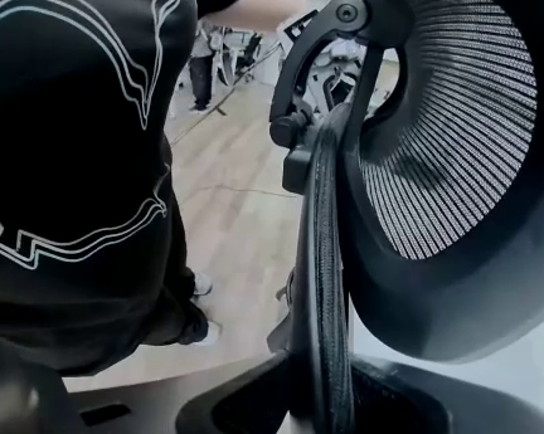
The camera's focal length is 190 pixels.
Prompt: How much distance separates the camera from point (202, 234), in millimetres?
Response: 1277

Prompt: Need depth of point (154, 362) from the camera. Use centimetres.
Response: 74.5

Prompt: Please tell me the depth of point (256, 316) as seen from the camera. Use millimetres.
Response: 996

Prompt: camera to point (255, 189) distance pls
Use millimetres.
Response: 1645

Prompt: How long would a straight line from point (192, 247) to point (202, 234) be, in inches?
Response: 4.4

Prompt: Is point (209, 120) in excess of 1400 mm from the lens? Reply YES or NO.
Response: YES

